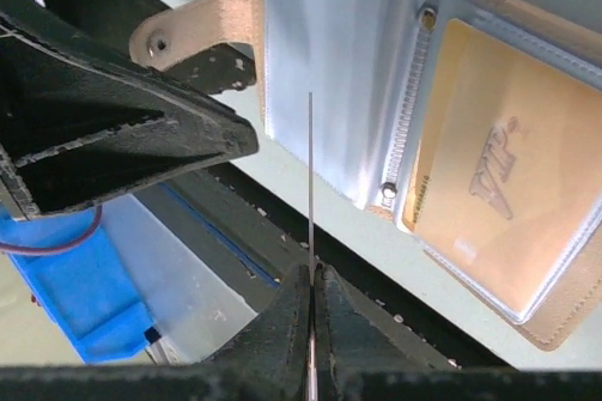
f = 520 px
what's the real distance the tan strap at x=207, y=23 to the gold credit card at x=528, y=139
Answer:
13.5 centimetres
